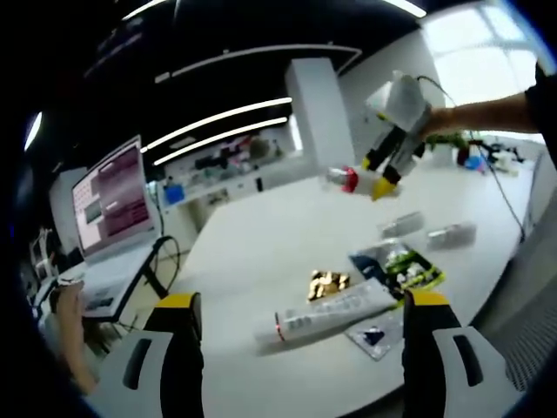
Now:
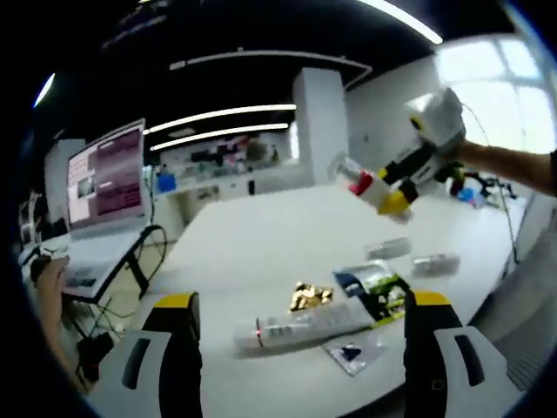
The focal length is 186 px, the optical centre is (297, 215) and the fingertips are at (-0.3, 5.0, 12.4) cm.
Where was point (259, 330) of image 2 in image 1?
[279, 324]
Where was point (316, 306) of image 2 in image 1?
[334, 293]
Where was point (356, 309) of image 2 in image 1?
[375, 291]
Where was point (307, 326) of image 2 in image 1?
[327, 315]
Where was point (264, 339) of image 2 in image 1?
[284, 332]
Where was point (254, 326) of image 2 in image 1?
[273, 320]
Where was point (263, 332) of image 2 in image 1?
[282, 325]
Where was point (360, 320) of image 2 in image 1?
[380, 301]
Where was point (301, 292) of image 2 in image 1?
[318, 280]
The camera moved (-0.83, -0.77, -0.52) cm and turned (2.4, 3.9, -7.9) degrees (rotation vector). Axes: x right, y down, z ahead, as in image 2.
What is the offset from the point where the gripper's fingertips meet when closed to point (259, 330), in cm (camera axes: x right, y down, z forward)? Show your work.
Same point in image 1: (279, 324)
Lens distortion: too large to triangulate
Depth: about 19.3 cm
Right of the camera: about -4.6 cm
Down from the camera: about 14.1 cm
Offset = (right, down, depth) - fingertips = (-4.6, 14.1, 19.3) - (-0.3, 5.0, 12.4) = (-4.3, 9.1, 6.9) cm
Between the fingers? no
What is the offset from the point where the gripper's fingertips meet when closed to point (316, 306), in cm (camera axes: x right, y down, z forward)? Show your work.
Same point in image 1: (334, 293)
Lens distortion: small
Corrected for the turn = (334, 293) rotated by (-2.4, -3.9, 7.9) degrees = (310, 305)
Parallax in x = 310 - 316 = -6 px, too small to triangulate
Depth: about 25.3 cm
Right of the camera: about 2.8 cm
Down from the camera: about 13.7 cm
Offset = (right, down, depth) - fingertips = (2.8, 13.7, 25.3) - (-0.3, 5.0, 12.4) = (3.1, 8.7, 12.9) cm
Between the fingers? no
